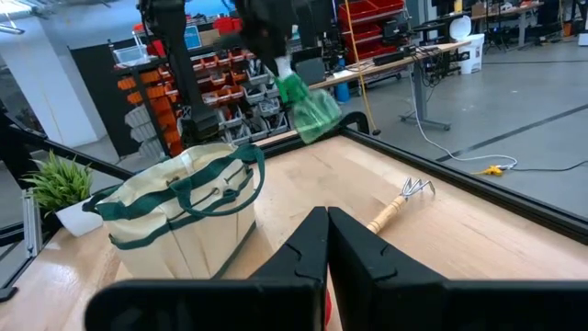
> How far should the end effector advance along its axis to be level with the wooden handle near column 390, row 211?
10.8 in
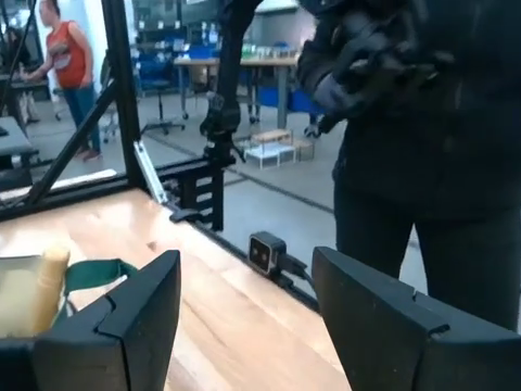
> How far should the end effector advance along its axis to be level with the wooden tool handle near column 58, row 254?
4.3 in
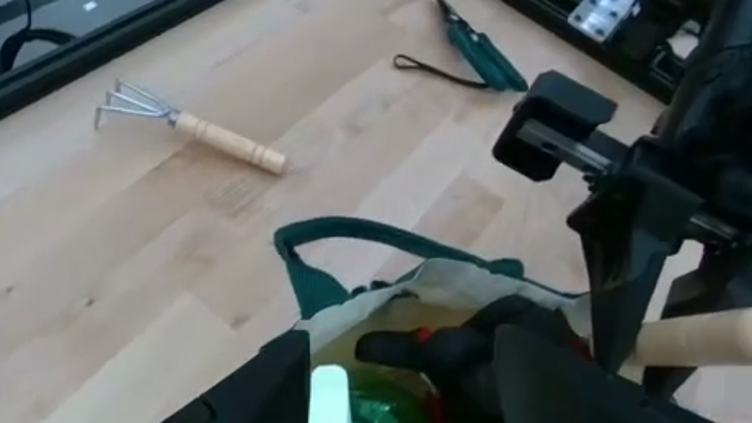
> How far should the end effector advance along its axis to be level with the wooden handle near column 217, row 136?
13.2 in
